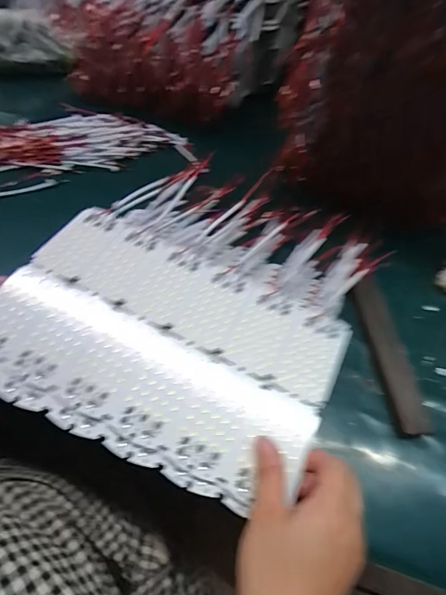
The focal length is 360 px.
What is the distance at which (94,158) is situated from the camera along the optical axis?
54.6 cm

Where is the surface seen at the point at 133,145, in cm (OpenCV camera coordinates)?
(-13.5, -23.0, 56.6)

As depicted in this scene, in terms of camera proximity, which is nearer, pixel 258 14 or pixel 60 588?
pixel 60 588

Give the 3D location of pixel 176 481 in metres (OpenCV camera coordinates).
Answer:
(-0.034, 0.138, 0.270)

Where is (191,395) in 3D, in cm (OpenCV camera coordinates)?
(-2.5, 8.0, 29.4)

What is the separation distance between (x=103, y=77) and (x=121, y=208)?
0.377 m

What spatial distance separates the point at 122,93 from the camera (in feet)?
2.098

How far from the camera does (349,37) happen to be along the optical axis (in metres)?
0.432

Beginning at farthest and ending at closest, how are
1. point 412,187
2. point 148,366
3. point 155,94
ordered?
point 155,94
point 412,187
point 148,366

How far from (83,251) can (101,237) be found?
0.080 feet

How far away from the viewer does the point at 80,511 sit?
0.335m

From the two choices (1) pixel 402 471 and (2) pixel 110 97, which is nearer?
(1) pixel 402 471

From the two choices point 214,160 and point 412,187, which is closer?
point 412,187

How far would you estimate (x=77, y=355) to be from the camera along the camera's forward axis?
1.005 ft

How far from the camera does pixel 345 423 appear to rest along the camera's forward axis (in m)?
0.352

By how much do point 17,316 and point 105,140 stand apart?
345 mm

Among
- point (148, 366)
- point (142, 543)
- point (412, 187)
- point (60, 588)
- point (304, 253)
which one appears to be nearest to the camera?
point (60, 588)

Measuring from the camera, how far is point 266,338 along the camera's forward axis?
332 mm

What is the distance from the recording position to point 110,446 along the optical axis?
10.99 inches

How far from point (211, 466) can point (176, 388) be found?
65mm

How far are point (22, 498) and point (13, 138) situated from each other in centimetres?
48.1

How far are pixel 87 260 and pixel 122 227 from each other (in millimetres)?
53

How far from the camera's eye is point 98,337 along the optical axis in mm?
314
